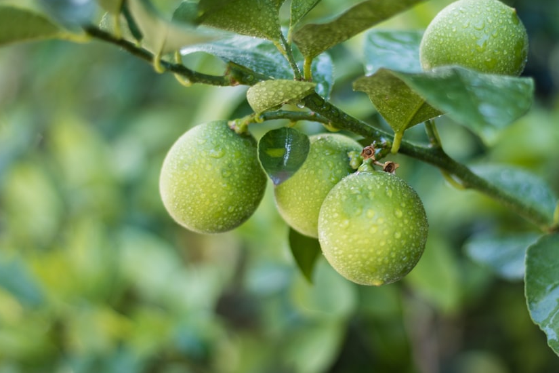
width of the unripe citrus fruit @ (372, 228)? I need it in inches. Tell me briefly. Around 1.6 inches, I'd say.
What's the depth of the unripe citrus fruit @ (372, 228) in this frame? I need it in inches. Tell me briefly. The camera is 14.1 inches from the unripe citrus fruit @ (372, 228).
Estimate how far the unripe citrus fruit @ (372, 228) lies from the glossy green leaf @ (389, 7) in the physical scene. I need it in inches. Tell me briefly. ~3.5 inches
